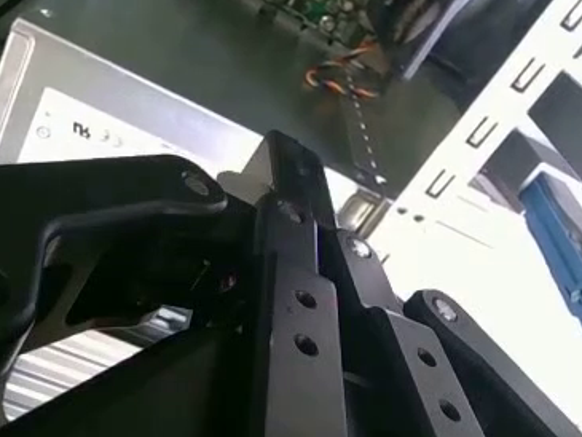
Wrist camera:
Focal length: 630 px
How far is the point at (326,436) from me, looking through this camera? Answer in cm. Leave out the unit.
6.9

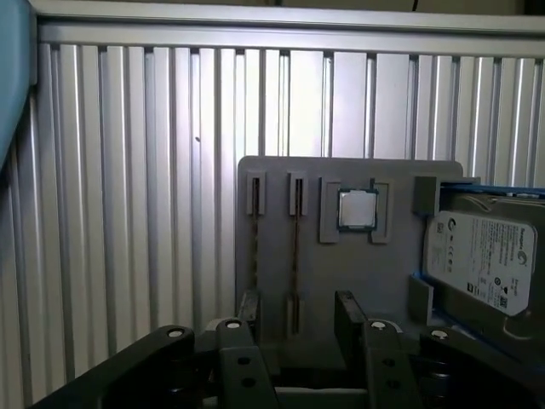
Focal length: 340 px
How far is the point at (46,37) from me, looking through this camera? Answer in cm. Leave out the unit.
28.5

